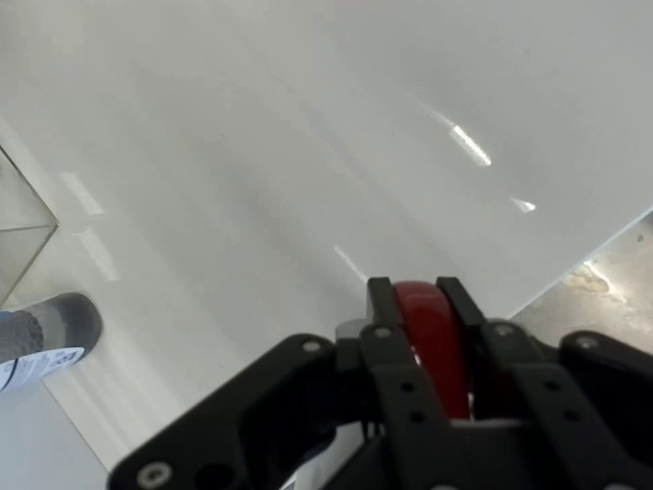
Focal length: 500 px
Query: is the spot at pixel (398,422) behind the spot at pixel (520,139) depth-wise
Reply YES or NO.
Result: NO
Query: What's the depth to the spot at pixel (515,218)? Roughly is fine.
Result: 258 mm
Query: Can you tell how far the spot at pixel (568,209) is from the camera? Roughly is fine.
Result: 248 mm
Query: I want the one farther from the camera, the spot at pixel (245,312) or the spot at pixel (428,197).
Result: The spot at pixel (245,312)
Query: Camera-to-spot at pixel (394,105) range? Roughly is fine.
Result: 275 mm
